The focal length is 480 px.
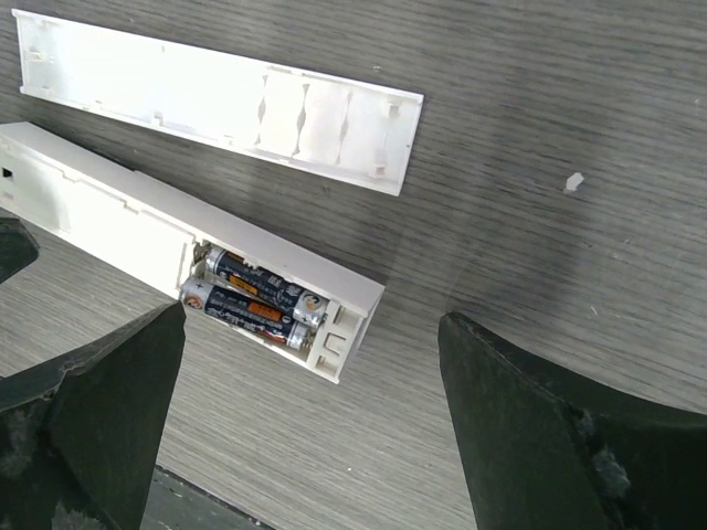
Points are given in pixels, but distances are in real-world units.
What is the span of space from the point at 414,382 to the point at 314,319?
1.90 inches

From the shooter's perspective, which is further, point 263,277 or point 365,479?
point 365,479

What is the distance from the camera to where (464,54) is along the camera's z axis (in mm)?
127

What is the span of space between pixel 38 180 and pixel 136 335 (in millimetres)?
88

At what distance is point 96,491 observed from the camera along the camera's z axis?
0.291ft

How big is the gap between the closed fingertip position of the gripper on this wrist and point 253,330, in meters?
0.02

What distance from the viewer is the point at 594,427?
0.223ft

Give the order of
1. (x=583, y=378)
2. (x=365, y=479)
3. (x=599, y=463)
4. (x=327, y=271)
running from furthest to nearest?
(x=365, y=479)
(x=327, y=271)
(x=583, y=378)
(x=599, y=463)

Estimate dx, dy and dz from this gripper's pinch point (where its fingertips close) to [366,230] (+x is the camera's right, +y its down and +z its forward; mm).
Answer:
(18, -28, 4)

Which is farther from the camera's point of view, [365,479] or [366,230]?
[365,479]

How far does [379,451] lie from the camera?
0.605 feet

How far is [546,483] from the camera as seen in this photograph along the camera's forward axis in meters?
0.08

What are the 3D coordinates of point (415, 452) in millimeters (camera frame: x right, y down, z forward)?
(23, 69, 179)

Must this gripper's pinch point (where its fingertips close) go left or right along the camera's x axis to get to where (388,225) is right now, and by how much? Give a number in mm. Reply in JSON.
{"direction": "right", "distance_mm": 25}

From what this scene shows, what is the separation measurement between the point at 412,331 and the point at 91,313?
14.7 cm

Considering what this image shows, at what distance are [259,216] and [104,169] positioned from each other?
57 mm

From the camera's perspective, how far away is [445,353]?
5.63 inches

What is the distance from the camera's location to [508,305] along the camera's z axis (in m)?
0.15

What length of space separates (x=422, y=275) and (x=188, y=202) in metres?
0.08

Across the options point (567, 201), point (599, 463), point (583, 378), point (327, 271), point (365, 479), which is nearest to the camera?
point (599, 463)

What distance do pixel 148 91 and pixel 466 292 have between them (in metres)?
0.12

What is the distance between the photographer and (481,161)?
0.444 feet

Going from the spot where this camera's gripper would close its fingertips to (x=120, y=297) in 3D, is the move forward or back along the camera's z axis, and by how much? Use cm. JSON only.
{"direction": "forward", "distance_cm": 5.1}

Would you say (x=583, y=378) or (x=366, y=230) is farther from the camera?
(x=366, y=230)

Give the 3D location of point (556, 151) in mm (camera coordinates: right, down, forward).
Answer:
(53, -30, 129)

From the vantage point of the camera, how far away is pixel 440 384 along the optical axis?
0.541 feet

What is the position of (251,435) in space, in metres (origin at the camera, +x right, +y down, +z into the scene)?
(-0.044, 0.074, 0.203)
